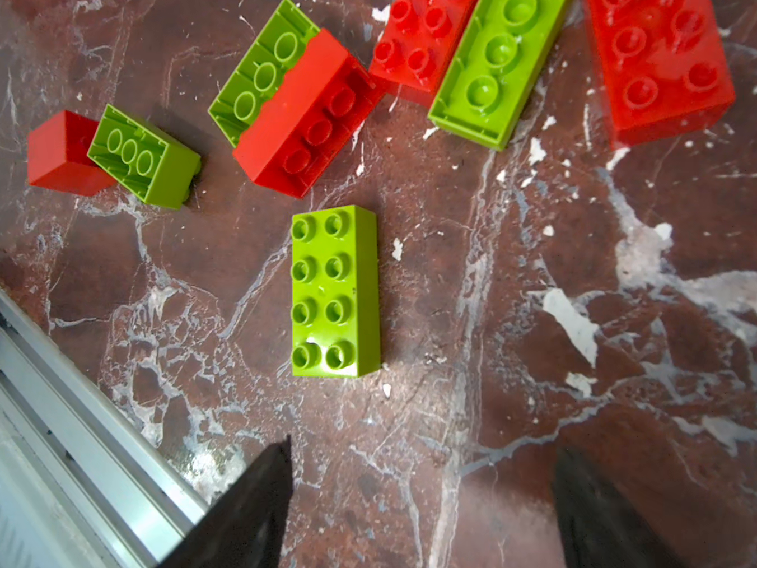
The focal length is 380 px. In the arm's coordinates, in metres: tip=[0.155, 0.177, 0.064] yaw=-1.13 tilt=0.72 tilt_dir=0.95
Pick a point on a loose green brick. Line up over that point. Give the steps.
Loose green brick: pixel (336, 291)
Going straight down, the gripper lands at: (470, 406)
Gap right in the picture ~ -0.049 m
Gap up in the picture ~ 0.042 m
Picture right, in the arm's axes = (cos(yaw), sin(yaw)) = (cos(-1.13), sin(-1.13)) = (0.427, -0.904)
Picture up, in the arm's axes = (-sin(yaw), cos(yaw)) = (0.904, 0.427)
Move = gap right * picture right + gap up * picture up = -0.049 * (0.427, -0.904) + 0.042 * (0.904, 0.427) = (0.017, 0.062) m
Goal = tip + move = (0.155, 0.177) + (0.017, 0.062) = (0.172, 0.239) m
Distance to move = sqrt(0.017**2 + 0.062**2) = 0.064 m
Lined up before the move (within 0.02 m)? 0.064 >= 0.02, so no
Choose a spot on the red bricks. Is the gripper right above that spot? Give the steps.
Red bricks: pixel (655, 23)
Going straight down, the gripper lands at: (470, 406)
Gap right in the picture ~ 0.068 m
Gap up in the picture ~ 0.117 m
Picture right, in the arm's axes = (cos(yaw), sin(yaw)) = (cos(-1.13), sin(-1.13)) = (0.427, -0.904)
Picture up, in the arm's axes = (-sin(yaw), cos(yaw)) = (0.904, 0.427)
Move = gap right * picture right + gap up * picture up = 0.068 * (0.427, -0.904) + 0.117 * (0.904, 0.427) = (0.135, -0.012) m
Goal = tip + move = (0.155, 0.177) + (0.135, -0.012) = (0.290, 0.165) m
Distance to move = sqrt(0.135**2 + (-0.012)**2) = 0.136 m
Lined up (within 0.02 m)? 0.136 >= 0.02, so no
